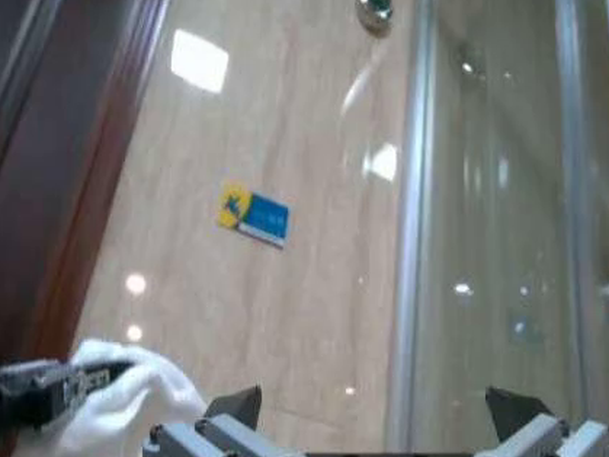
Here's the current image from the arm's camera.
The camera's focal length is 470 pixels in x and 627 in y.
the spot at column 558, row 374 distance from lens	0.51 m.
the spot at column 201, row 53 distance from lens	0.87 m.
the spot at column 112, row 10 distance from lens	0.94 m.
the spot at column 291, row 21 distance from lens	0.96 m.
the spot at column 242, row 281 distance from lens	0.78 m.
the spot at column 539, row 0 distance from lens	0.73 m.
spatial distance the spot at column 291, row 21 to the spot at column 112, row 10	0.34 m.
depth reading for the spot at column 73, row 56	0.89 m.
